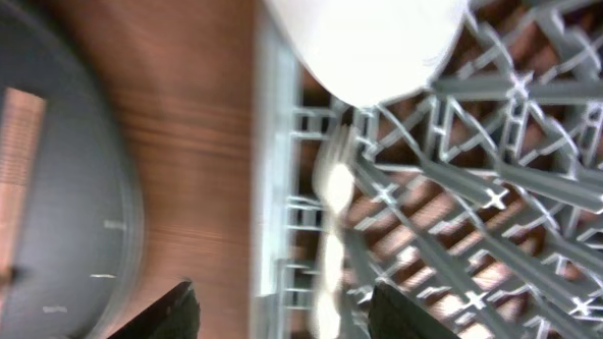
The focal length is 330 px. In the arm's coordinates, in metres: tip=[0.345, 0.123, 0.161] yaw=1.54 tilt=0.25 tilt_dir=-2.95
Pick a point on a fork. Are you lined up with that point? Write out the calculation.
Fork: pixel (333, 178)
Where the gripper would land: (297, 187)
Error right in the picture ≈ 0.025 m
Error up in the picture ≈ 0.013 m
Picture right, in the arm's axes = (cos(yaw), sin(yaw)) = (cos(1.54), sin(1.54)) = (0.031, 1.000)
Picture up, in the arm's axes = (-sin(yaw), cos(yaw)) = (-1.000, 0.031)
Move = error right · picture right + error up · picture up = 0.025 · (0.031, 1.000) + 0.013 · (-1.000, 0.031) = (-0.012, 0.025) m
Goal = tip + move = (0.345, 0.123) + (-0.012, 0.025) = (0.333, 0.148) m
Length of the move = √((-0.012)² + 0.025²) = 0.028 m
Lined up (within 0.02 m)? 0.028 ≥ 0.02, so no
